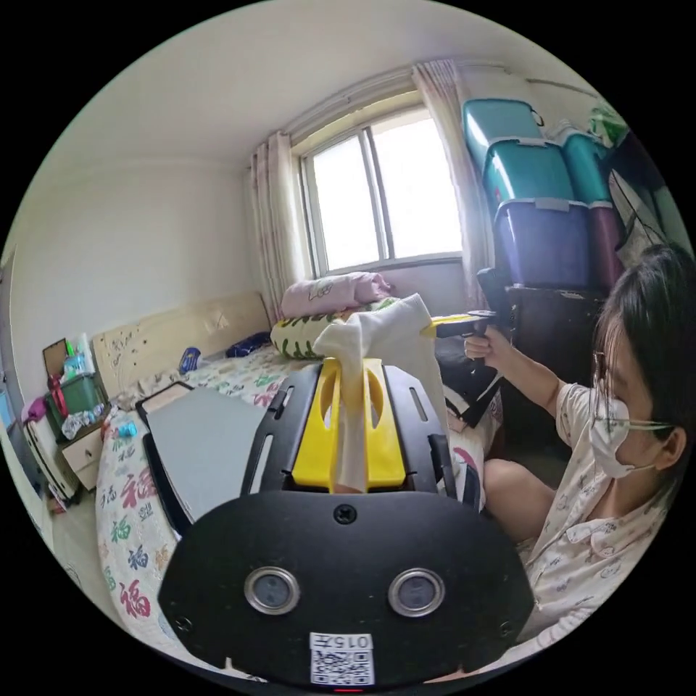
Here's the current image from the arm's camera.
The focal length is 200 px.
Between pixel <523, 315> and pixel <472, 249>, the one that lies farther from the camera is pixel <472, 249>.
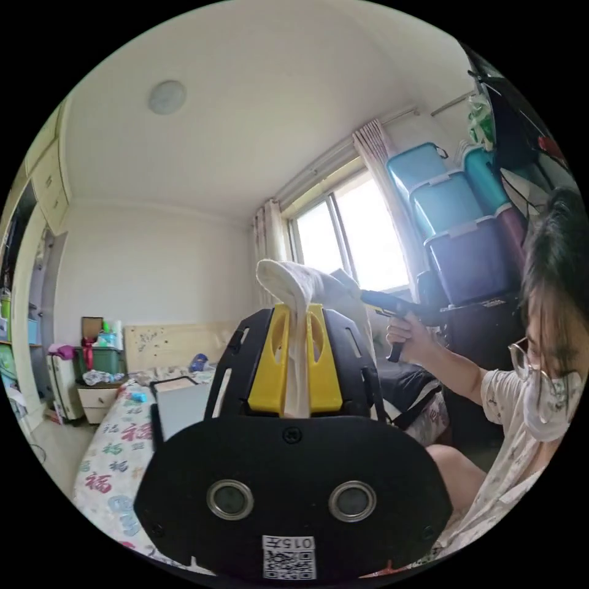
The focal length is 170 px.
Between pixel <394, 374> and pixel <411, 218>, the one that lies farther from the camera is pixel <411, 218>.
